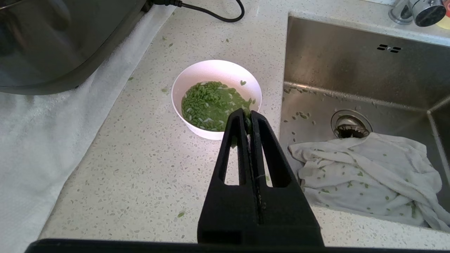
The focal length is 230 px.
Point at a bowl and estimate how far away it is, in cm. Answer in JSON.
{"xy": [218, 70], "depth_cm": 35.7}
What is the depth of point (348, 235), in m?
0.279
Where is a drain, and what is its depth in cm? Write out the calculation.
Position in the image: (350, 125)
Endpoints: (330, 124), (370, 123)
Size in pixels = √((370 - 330)² + (124 - 123)²) = 40 px
Real size ≈ 11.5 cm
Depth = focal length · real size / size in pixels = 230 · 11.5 / 40 = 66.1 cm
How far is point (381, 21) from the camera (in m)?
0.510
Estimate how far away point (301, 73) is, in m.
0.648
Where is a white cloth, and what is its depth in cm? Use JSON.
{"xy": [371, 176], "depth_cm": 51.7}
